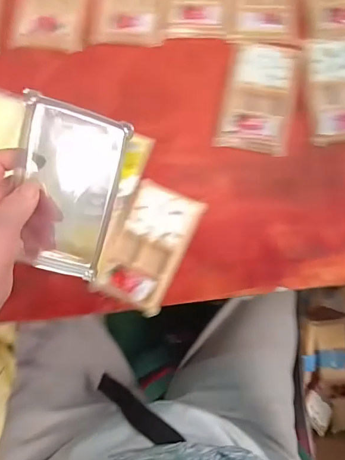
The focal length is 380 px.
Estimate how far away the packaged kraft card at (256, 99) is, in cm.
45.9
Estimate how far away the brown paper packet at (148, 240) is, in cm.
43.1
